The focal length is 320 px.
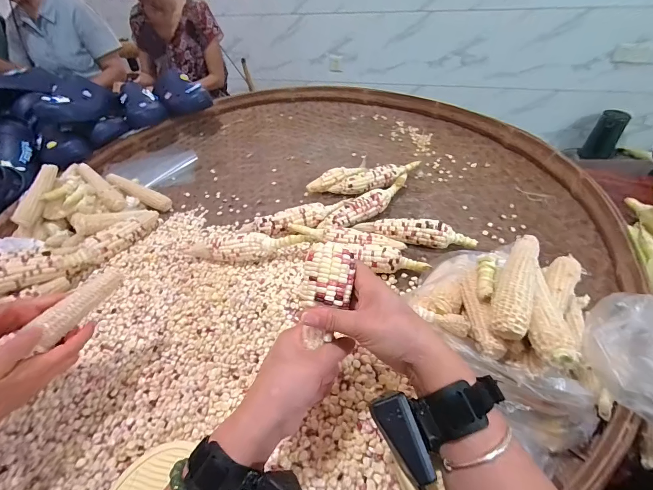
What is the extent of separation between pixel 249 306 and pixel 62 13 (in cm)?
175.9

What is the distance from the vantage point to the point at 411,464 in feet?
0.860

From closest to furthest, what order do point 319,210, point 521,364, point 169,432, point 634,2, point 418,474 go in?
point 418,474, point 521,364, point 169,432, point 319,210, point 634,2

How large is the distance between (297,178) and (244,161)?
0.199 meters

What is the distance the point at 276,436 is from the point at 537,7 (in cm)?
244.5

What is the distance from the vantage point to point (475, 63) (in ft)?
6.827

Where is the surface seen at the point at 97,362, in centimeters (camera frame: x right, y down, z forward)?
(-34.4, 17.6, 48.4)

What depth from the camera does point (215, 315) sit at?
52.6 centimetres

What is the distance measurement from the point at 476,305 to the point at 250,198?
0.578 meters

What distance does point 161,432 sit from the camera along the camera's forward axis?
16.03 inches

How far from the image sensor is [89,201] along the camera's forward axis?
707mm

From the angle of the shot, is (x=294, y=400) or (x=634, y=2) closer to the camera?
(x=294, y=400)

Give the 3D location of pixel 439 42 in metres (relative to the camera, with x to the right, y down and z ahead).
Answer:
(0.716, -1.279, 2.038)

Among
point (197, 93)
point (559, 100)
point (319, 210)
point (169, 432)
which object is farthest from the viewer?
point (559, 100)

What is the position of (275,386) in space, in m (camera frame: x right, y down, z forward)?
(-0.045, 0.126, 0.285)

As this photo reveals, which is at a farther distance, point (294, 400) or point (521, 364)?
point (521, 364)

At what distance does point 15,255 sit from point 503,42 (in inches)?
98.01

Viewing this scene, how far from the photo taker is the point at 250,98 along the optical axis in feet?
3.772

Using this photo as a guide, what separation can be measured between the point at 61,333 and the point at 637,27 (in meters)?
2.662

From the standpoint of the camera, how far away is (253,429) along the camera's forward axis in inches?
10.74

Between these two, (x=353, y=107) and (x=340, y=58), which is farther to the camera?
(x=340, y=58)

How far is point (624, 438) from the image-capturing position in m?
0.315

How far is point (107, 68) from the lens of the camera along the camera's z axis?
60.13 inches
